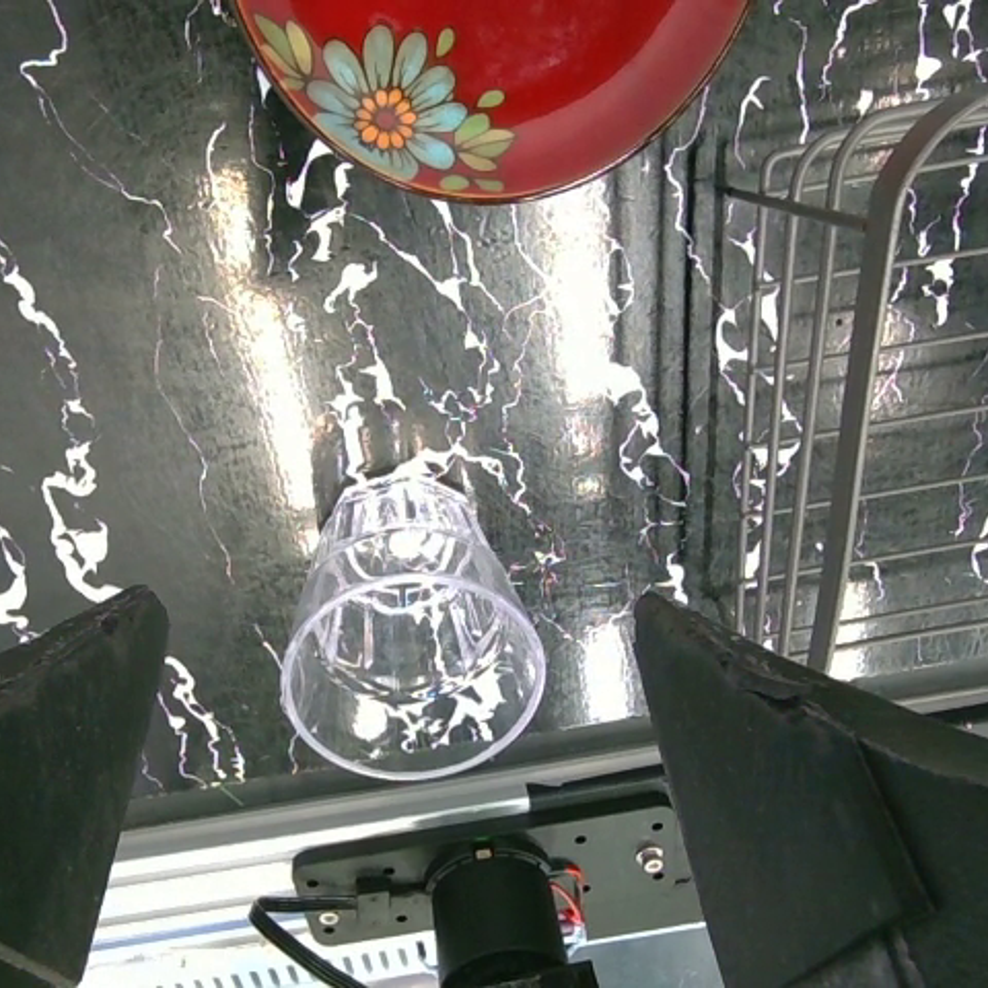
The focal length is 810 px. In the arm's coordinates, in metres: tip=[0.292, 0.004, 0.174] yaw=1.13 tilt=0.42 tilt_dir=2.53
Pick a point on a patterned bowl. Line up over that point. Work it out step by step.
Patterned bowl: pixel (478, 101)
Going straight down, the gripper lands at: (377, 358)
Offset right in the image: about 0.031 m
Offset up in the image: about 0.086 m
Image right, in the arm's axes = (cos(yaw), sin(yaw)) = (cos(1.13), sin(1.13)) = (0.427, 0.904)
Image up, in the arm's axes = (-sin(yaw), cos(yaw)) = (-0.904, 0.427)
Move = offset right * image right + offset up * image up = 0.031 * (0.427, 0.904) + 0.086 * (-0.904, 0.427) = (-0.065, 0.065) m
New position = tip + move = (0.292, 0.004) + (-0.065, 0.065) = (0.227, 0.069) m
Length of the move = sqrt((-0.065)^2 + 0.065^2) = 0.092 m
Lined up to begin with (within 0.02 m)? 0.092 >= 0.02, so no
